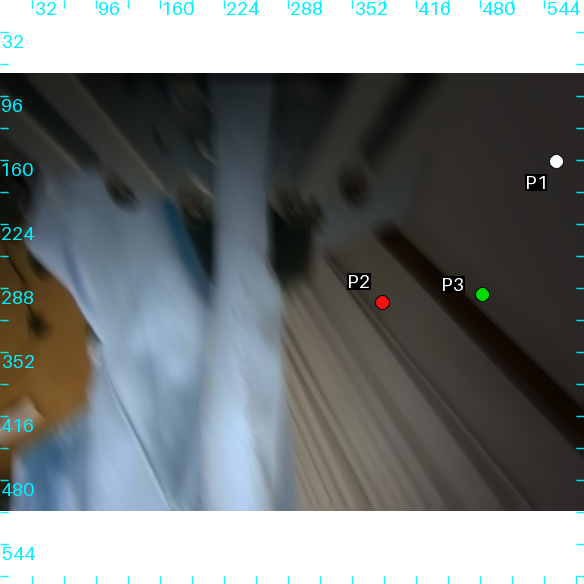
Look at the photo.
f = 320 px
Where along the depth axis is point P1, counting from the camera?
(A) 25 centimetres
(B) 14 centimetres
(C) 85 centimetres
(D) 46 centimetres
(D) 46 centimetres

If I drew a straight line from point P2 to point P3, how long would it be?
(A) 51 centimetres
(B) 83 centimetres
(A) 51 centimetres

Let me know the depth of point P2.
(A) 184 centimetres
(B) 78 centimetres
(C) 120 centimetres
(C) 120 centimetres

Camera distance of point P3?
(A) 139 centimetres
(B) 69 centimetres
(B) 69 centimetres

